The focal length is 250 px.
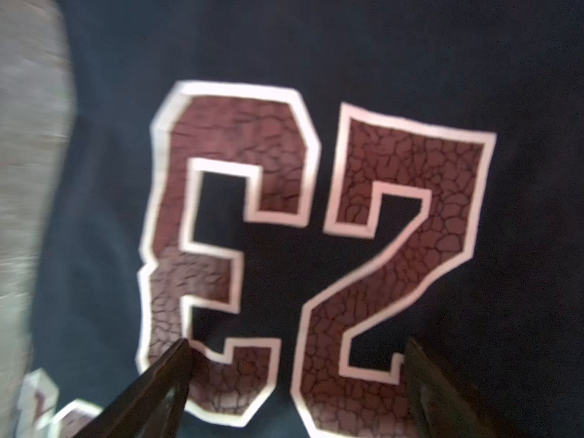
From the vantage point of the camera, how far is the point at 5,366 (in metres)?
0.145

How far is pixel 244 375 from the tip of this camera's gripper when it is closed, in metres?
0.024

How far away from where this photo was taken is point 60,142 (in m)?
0.136

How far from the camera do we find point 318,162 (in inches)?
3.89

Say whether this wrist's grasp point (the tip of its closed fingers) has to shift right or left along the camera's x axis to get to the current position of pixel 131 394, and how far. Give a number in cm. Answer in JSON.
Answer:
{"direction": "left", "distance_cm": 4.4}

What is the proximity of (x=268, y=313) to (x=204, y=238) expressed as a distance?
0.130 feet

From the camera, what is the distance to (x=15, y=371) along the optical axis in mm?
144

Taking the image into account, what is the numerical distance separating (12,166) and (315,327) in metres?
0.184

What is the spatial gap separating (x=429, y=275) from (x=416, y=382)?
36 mm

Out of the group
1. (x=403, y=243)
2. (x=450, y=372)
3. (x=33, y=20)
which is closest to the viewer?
(x=450, y=372)

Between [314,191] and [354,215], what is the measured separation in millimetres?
19

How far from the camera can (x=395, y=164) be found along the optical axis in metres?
0.097

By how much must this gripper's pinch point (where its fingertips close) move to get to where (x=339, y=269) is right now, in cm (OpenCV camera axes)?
(1.9, -2.9, 0.4)

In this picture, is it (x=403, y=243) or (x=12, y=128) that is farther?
(x=12, y=128)

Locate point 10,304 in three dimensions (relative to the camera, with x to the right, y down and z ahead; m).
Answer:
(-0.161, 0.046, 0.143)

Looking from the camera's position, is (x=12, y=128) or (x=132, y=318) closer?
(x=132, y=318)

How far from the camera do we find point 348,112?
3.82 inches

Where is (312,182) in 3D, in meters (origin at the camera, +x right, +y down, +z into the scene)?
(0.008, -0.014, 0.099)

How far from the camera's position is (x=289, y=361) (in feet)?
0.332

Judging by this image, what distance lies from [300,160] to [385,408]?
9.8cm

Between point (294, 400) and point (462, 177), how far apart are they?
0.350ft

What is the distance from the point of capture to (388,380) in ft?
0.319

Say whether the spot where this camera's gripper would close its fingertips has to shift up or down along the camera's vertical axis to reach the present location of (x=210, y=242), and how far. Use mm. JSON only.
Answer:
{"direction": "up", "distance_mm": 39}

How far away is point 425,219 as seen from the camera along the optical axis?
3.80 inches

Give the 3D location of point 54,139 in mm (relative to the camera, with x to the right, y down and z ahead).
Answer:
(-131, -41, 136)

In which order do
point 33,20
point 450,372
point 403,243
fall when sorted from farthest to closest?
point 33,20 → point 403,243 → point 450,372

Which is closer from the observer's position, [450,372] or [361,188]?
[450,372]
